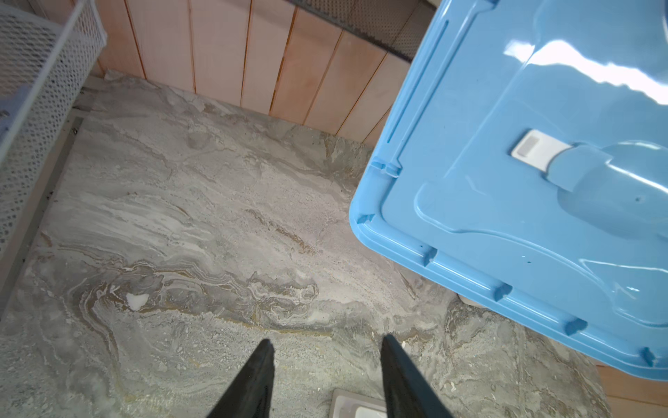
The vertical direction in the image that takes the gripper toward the white side latch is up.
the on-screen vertical direction for getting the blue lid to the white side latch is up
Increasing the gripper's distance from the blue lid requires a lateral move to the left.
To come in line with the gripper, the white side latch has to travel across the image to the left.
